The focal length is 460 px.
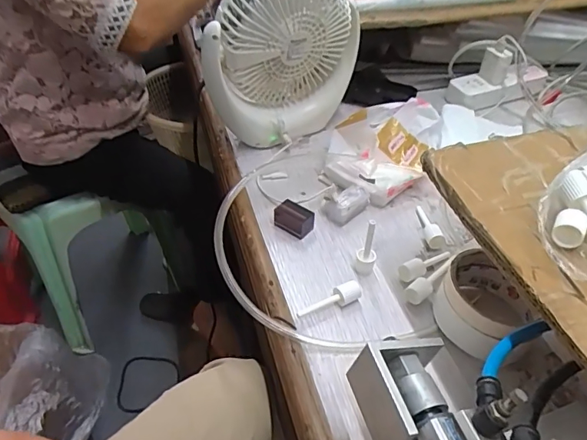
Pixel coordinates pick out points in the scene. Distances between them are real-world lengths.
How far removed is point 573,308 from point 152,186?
0.846m

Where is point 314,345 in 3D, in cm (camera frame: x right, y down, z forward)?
(1.8, 10.7, 39.5)

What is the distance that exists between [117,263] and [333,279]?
1085 millimetres

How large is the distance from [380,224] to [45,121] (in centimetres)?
63.1

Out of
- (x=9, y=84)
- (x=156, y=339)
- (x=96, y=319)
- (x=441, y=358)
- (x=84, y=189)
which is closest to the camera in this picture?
(x=441, y=358)

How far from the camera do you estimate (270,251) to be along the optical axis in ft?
1.576

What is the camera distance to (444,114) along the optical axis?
2.218 feet

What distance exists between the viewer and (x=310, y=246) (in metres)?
0.489

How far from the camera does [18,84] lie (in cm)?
77.3

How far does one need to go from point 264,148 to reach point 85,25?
312 millimetres

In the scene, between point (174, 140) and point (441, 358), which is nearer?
point (441, 358)

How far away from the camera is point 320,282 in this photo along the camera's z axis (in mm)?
454

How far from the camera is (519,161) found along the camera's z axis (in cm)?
37.2

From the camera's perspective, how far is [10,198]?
0.926m

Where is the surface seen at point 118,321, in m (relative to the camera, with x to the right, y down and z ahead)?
(-0.525, 0.306, 1.392)

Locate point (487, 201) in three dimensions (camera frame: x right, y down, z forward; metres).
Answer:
(0.142, -0.013, 0.339)

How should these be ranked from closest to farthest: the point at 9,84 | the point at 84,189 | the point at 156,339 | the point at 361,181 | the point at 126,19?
1. the point at 361,181
2. the point at 126,19
3. the point at 9,84
4. the point at 84,189
5. the point at 156,339

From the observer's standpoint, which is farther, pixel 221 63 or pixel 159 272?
pixel 159 272

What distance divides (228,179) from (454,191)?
302mm

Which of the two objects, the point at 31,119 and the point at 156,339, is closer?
the point at 31,119

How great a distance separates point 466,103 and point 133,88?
0.618 metres

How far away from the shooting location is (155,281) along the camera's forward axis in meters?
1.405

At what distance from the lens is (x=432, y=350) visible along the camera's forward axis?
32.0 centimetres
